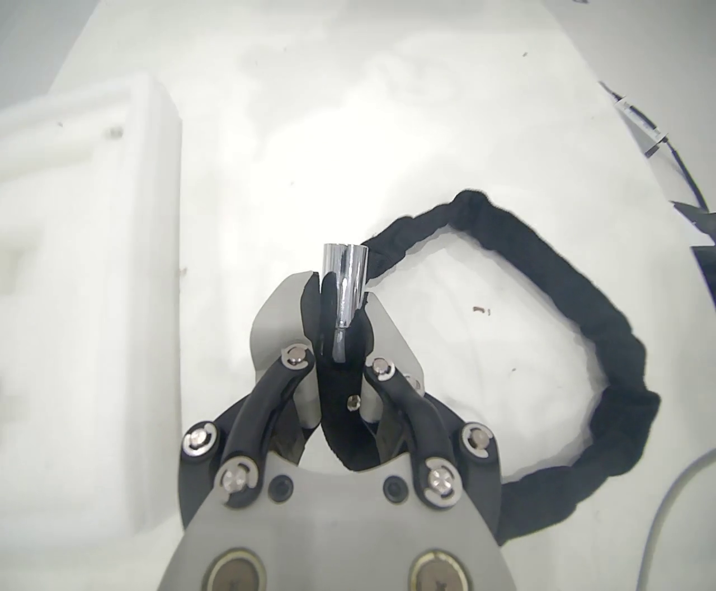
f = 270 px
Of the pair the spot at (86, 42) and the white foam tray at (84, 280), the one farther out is the spot at (86, 42).
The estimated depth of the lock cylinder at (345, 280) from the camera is 112 millimetres.
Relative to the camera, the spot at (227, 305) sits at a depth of 180 millimetres.
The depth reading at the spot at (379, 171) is 217 millimetres.
